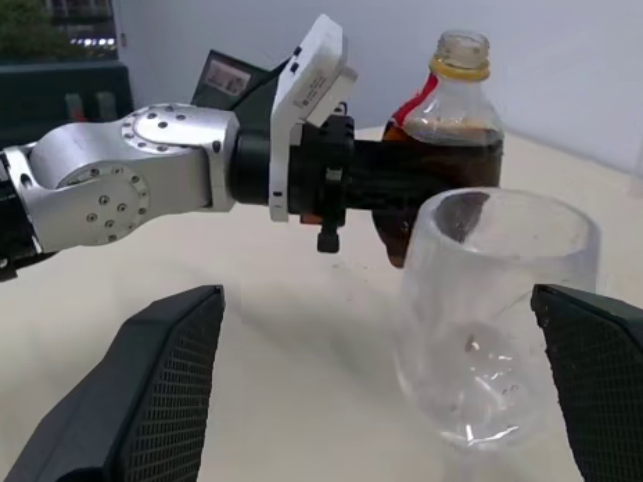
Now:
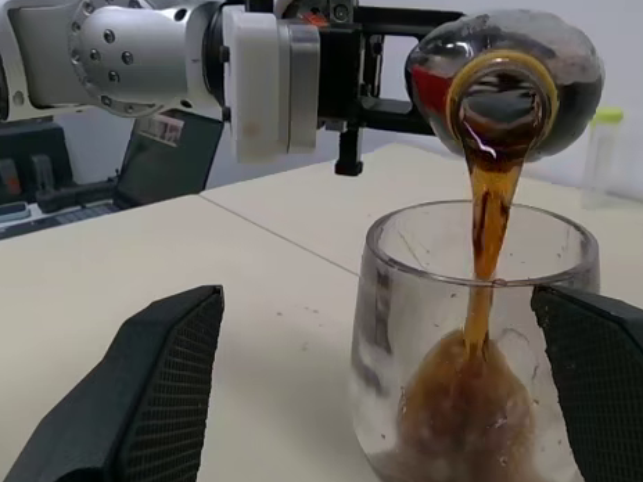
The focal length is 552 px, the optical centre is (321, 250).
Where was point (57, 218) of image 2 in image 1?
hidden
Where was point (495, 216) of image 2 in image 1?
moved
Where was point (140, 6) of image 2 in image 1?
moved
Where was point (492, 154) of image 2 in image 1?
moved
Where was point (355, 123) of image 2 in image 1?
moved
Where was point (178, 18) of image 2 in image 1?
moved
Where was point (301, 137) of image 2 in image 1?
moved
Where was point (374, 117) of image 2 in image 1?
moved
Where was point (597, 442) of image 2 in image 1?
on the gripper
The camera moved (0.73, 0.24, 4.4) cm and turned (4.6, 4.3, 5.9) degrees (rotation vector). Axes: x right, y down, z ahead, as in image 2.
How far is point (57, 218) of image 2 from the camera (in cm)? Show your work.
Same point in image 1: hidden, so can't triangulate
Depth ≈ 92.9 cm
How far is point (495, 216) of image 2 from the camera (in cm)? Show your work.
Same point in image 1: it moved, so can't triangulate
Depth ≈ 14.3 cm
